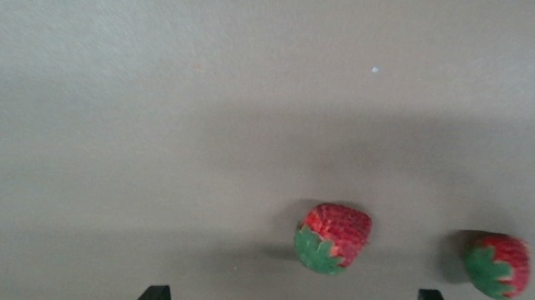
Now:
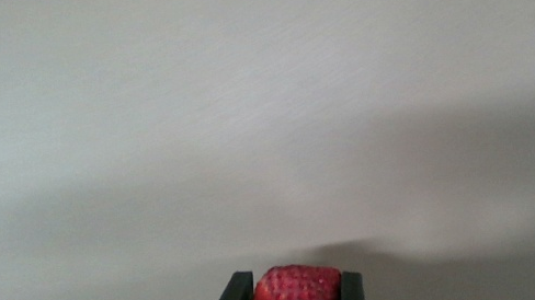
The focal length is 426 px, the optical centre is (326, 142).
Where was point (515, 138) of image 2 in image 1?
[34, 239]
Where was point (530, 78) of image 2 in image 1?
[54, 196]
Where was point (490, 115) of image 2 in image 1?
[17, 217]
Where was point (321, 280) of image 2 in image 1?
moved
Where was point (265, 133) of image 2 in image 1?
out of view
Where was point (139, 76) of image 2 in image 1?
out of view
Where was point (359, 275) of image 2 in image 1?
on the gripper
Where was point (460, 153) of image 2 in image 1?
out of view
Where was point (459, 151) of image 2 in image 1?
out of view
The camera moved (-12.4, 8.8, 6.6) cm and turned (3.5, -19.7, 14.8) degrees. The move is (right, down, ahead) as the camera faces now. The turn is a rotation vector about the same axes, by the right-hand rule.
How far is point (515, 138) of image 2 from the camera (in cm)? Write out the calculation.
Same point in image 1: (34, 239)
Lens distortion: small
With the camera's turn undone = (34, 239) rotated by (-3.5, 19.7, -14.8) degrees = (241, 297)
Disparity in x = 241 − 515 = -274 px
Pixels from centre = 241 − 326 = -85 px
Depth = (focal length × move right − pixels from centre × move ahead) ÷ disparity = (426 × (-12.4) − (-85) × 6.6) ÷ (-274) = (-5282.4 − (-561)) ÷ (-274) = -4721.4 ÷ (-274) = 17.2 cm
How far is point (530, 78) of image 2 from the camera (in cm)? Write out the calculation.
Same point in image 1: (54, 196)
Lens distortion: small
With the camera's turn undone = (54, 196) rotated by (-3.5, 19.7, -14.8) degrees = (248, 256)
Disparity in x = 248 − 530 = -282 px
Pixels from centre = 248 − 326 = -78 px
Depth = (focal length × move right − pixels from centre × move ahead) ÷ disparity = (426 × (-12.4) − (-78) × 6.6) ÷ (-282) = (-5282.4 − (-514.8)) ÷ (-282) = -4767.6 ÷ (-282) = 16.9 cm
